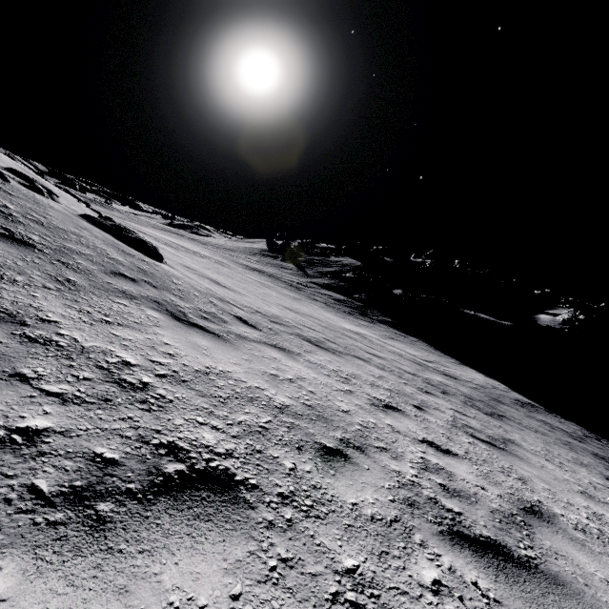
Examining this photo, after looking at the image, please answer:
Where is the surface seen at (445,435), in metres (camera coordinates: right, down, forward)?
(2.36, 2.19, 5.10)

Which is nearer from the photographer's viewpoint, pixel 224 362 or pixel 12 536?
pixel 12 536

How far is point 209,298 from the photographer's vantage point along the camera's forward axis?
6.42m

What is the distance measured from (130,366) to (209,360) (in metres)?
0.97

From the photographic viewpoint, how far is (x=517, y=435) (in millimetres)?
8252

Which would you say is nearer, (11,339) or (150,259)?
(11,339)

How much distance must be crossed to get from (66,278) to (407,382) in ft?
26.8

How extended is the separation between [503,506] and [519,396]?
18533 millimetres

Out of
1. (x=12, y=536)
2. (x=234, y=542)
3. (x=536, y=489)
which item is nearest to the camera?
(x=12, y=536)

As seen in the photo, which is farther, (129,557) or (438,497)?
(438,497)

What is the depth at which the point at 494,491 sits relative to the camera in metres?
3.61

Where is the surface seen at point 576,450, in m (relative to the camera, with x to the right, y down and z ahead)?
(9.07, 4.88, 10.20)

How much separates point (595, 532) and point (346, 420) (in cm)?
341

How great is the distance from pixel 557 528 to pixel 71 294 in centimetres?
597

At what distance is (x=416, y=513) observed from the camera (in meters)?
2.42

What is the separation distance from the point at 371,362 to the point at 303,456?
732 cm

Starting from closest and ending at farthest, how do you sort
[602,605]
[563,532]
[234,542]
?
[234,542] → [602,605] → [563,532]

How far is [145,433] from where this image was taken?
1862mm

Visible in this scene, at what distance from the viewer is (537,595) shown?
209cm

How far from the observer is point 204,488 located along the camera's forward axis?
5.49ft

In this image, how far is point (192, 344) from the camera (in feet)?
12.0

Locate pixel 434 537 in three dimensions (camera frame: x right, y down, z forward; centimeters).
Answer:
(94, 169, 220)

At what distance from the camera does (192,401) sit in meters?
2.44
